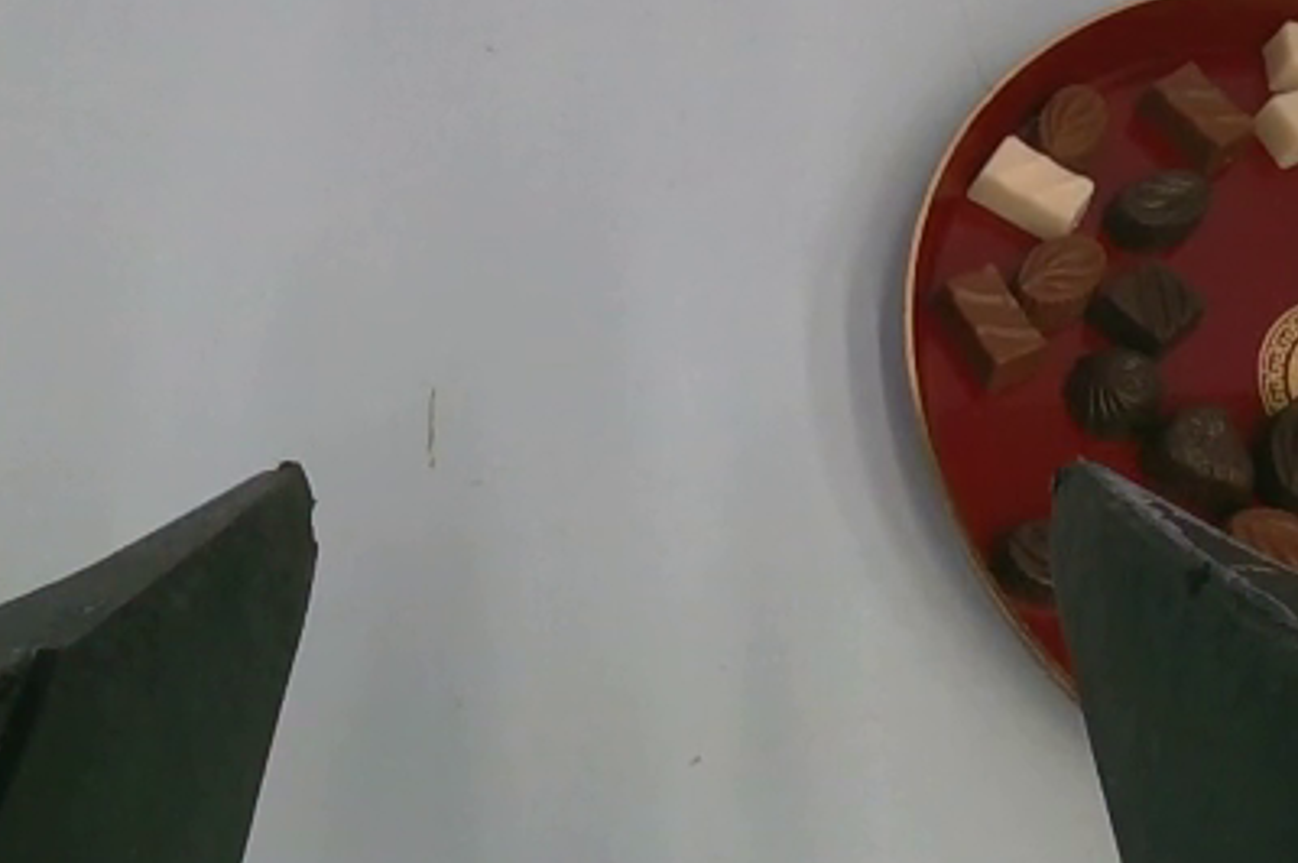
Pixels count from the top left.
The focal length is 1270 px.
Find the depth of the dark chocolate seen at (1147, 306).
Around 391 millimetres.
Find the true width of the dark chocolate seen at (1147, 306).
That'd be about 28 millimetres.
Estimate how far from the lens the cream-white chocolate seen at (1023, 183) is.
Roughly 411 millimetres.
